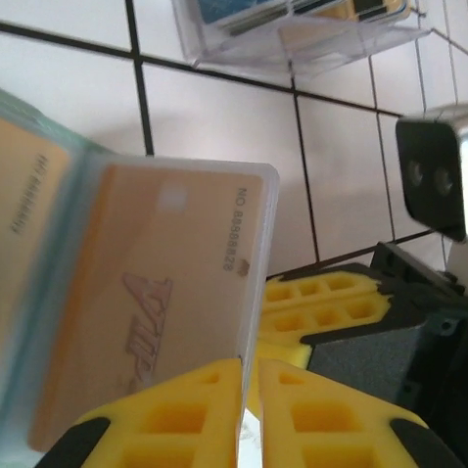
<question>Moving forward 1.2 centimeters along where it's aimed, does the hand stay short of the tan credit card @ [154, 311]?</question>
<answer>yep</answer>
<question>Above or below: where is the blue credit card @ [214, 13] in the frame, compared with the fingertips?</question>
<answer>above</answer>
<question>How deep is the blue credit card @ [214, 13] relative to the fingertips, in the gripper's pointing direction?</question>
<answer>119 millimeters</answer>
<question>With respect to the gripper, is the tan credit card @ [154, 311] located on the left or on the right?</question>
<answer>left</answer>
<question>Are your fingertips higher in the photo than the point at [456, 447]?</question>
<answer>yep</answer>
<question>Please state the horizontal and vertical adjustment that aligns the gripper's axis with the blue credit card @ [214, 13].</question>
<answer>15 millimeters left, 84 millimeters up</answer>
